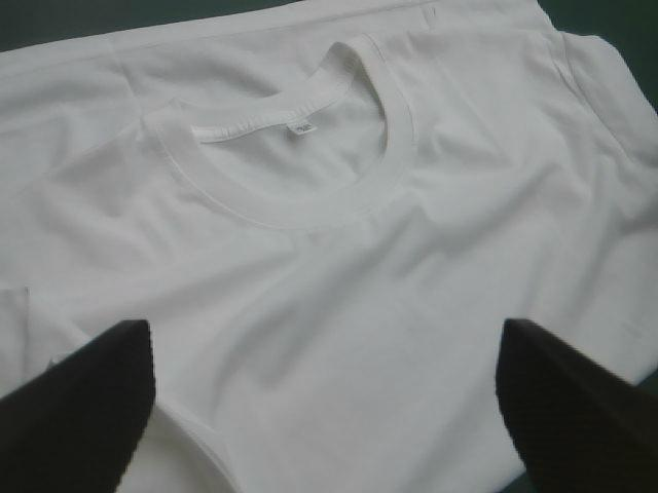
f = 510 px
Operator: dist point x=634, y=288 to the collar at x=298, y=211? Tell me briefly.
Robot: Best guess: 25.1 cm.
Operator: depth from camera for the collar at x=298, y=211
Tell me briefly.
Robot: Around 32.5 cm.
Operator: Is point x=272, y=161 nearer than 81 cm to the camera or not?
Robot: yes
